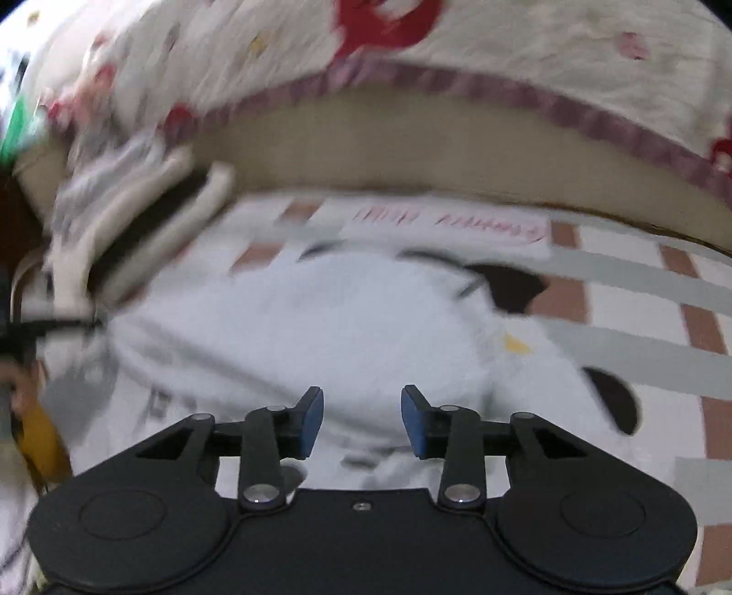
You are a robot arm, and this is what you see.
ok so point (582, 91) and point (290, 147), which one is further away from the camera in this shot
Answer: point (290, 147)
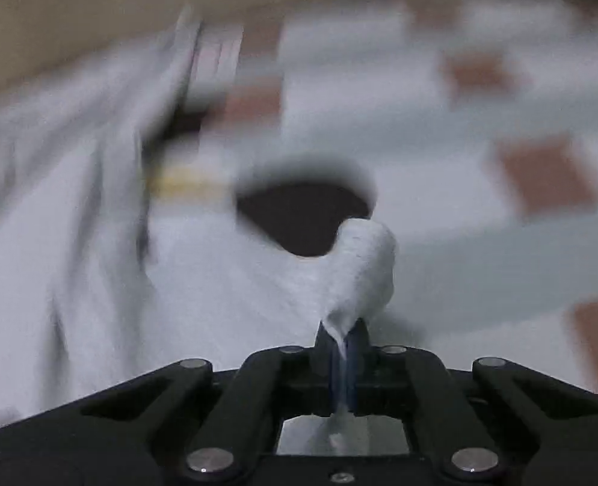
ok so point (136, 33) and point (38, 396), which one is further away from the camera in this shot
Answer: point (136, 33)
